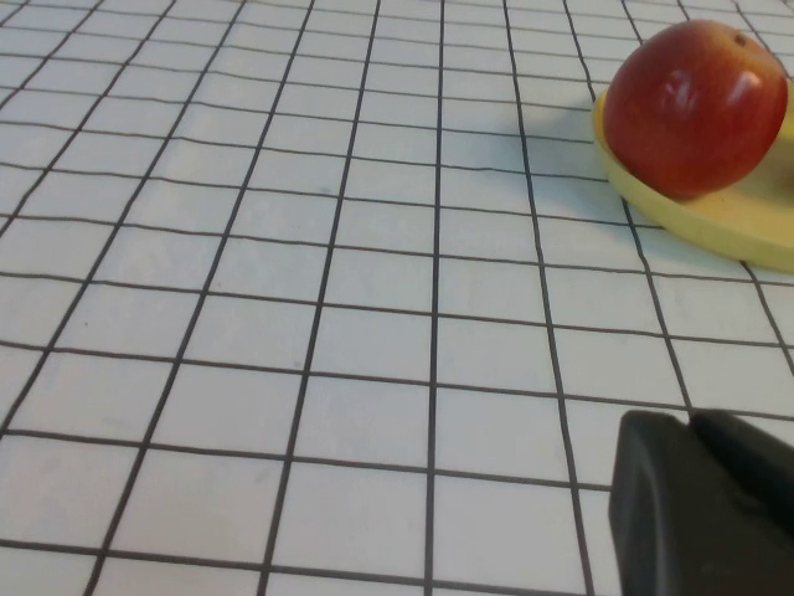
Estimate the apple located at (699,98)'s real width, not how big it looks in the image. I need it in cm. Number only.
8.0
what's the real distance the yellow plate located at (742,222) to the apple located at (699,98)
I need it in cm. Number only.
7.3
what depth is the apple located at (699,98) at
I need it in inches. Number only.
13.6
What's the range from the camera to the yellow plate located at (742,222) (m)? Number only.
0.381
